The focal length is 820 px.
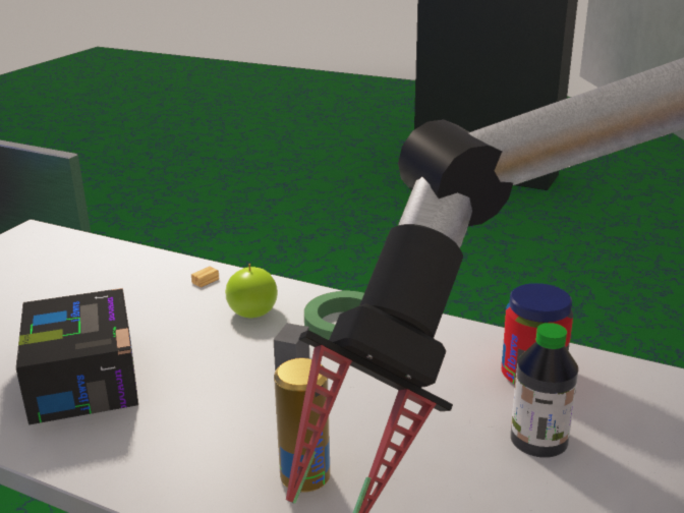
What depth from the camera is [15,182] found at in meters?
2.542

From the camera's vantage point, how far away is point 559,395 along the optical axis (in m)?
0.846

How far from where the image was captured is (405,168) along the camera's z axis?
0.695 m

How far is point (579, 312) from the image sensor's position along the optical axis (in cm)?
282.8

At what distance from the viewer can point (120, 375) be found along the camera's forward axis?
948 millimetres

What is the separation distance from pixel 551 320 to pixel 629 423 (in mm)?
146

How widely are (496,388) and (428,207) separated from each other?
419 millimetres

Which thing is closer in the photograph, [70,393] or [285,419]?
[285,419]

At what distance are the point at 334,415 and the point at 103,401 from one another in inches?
10.71

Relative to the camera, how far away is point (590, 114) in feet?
2.084

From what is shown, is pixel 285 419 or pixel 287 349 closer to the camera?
pixel 285 419

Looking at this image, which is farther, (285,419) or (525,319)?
(525,319)

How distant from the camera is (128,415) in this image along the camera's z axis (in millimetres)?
956

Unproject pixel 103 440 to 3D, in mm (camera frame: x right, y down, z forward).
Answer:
(-269, 207, 917)

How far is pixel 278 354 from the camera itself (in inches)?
40.25

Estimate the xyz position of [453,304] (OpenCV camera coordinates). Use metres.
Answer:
(0.395, 0.171, 2.890)

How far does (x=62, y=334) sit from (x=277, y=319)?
11.87 inches
